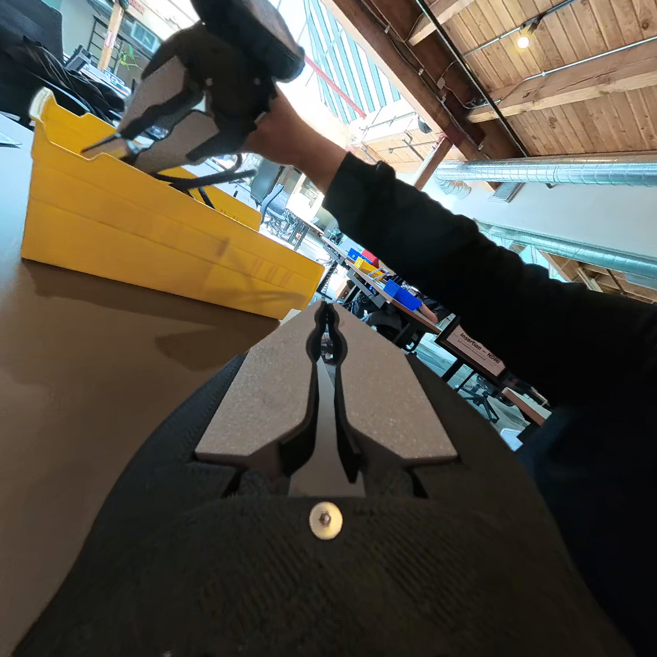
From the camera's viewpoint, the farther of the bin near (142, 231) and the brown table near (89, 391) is the bin.
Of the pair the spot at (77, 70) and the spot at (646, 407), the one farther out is the spot at (77, 70).
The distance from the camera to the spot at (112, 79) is 4.30m.
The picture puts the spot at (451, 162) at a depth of 4.30m.
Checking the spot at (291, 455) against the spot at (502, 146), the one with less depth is the spot at (291, 455).
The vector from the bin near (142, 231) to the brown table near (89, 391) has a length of 0.15m.
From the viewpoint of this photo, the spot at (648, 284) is 3.07m away.
